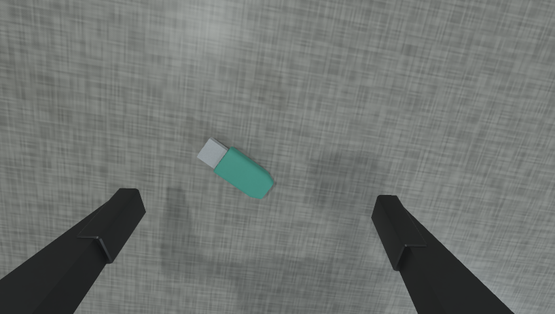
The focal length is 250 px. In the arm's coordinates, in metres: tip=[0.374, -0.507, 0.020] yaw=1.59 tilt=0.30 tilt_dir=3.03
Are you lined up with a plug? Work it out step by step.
Plug: pixel (236, 169)
Going straight down, the gripper lands at: (260, 185)
Error right in the picture ≈ -0.013 m
Error up in the picture ≈ 0.009 m
Picture right, in the arm's axes = (cos(yaw), sin(yaw)) = (cos(1.59), sin(1.59)) = (-0.019, 1.000)
Picture up, in the arm's axes = (-sin(yaw), cos(yaw)) = (-1.000, -0.019)
Move = error right × picture right + error up × picture up = -0.013 × (-0.019, 1.000) + 0.009 × (-1.000, -0.019) = (-0.009, -0.013) m
New position = tip + move = (0.374, -0.507) + (-0.009, -0.013) = (0.365, -0.520) m
Distance to move = √((-0.009)² + (-0.013)²) = 0.016 m
Lined up (within 0.02 m)? 0.016 < 0.02, so yes
